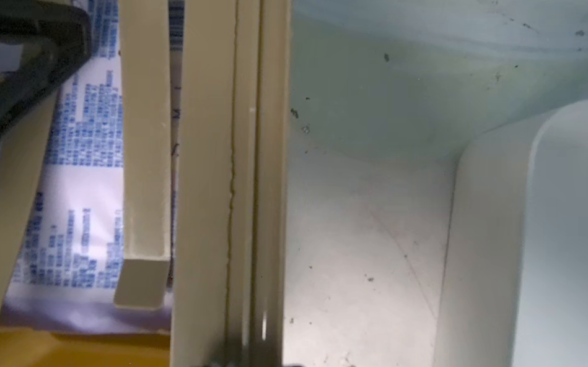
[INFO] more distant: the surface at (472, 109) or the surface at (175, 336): The surface at (472, 109)
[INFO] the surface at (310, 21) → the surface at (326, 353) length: 14.3 cm
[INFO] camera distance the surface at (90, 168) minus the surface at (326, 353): -8.0 cm
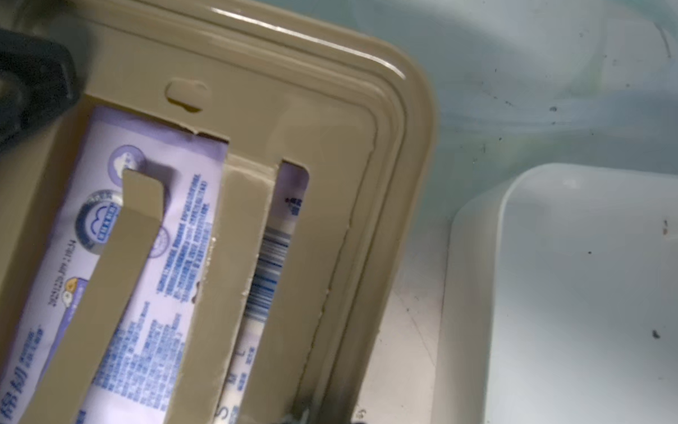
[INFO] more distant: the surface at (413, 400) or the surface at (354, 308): The surface at (413, 400)
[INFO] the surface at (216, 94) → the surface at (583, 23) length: 20.3 cm
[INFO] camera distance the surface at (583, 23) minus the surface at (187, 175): 9.7 cm
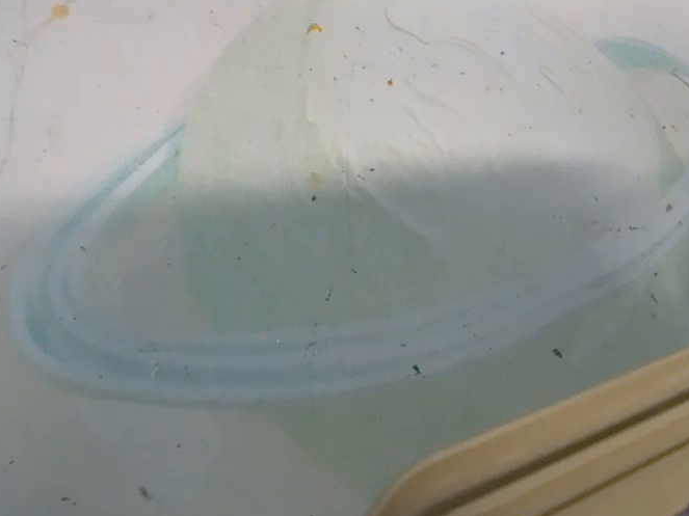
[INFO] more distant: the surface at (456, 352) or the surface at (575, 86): The surface at (575, 86)
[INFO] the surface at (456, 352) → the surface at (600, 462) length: 11.6 cm
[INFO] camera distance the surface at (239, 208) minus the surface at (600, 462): 11.4 cm
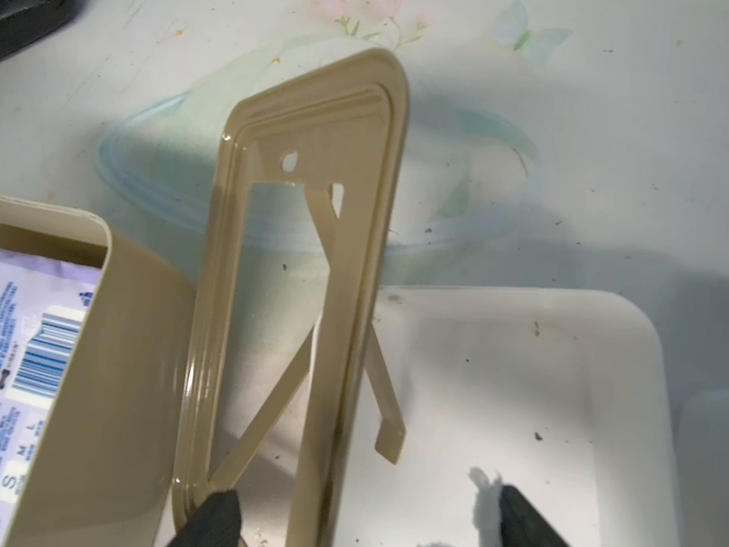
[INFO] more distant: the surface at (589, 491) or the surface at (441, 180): The surface at (441, 180)
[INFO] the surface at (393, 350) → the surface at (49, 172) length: 25.9 cm
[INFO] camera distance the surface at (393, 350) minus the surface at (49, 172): -5.6 cm
